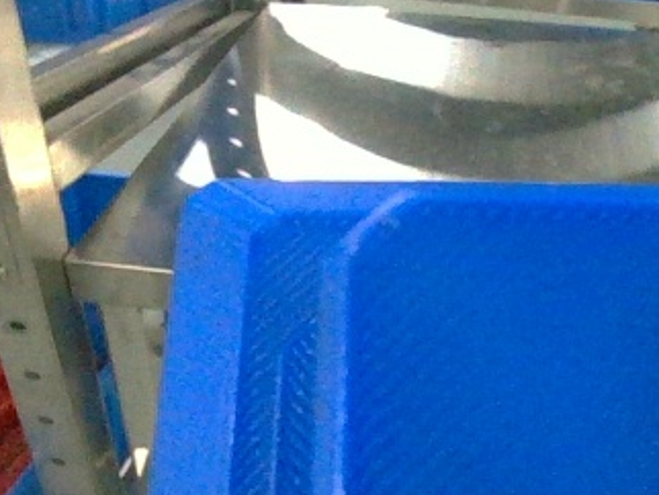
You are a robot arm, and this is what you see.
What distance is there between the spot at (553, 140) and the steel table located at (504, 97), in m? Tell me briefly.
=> 0.109 m
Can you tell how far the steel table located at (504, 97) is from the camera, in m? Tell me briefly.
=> Close to 0.884 m.
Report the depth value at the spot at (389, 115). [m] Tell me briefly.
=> Somewhere near 0.842 m.
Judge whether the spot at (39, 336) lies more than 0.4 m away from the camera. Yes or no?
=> yes
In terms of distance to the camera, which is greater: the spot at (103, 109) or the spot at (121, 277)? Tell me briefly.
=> It would be the spot at (103, 109).
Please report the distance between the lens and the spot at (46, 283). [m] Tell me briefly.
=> That's 0.592 m.
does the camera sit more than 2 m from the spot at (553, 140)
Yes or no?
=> no
